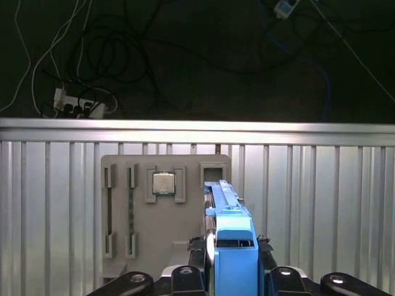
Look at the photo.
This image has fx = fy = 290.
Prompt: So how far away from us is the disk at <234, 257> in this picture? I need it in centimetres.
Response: 13.3 cm

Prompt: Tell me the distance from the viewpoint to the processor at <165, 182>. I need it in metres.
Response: 0.449 m

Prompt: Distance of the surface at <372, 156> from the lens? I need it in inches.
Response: 18.2 in

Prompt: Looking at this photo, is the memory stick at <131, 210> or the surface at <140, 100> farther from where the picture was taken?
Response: The surface at <140, 100>

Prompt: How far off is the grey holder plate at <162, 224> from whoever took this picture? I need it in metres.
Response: 0.462 m

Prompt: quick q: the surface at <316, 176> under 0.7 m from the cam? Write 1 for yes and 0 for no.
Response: 1

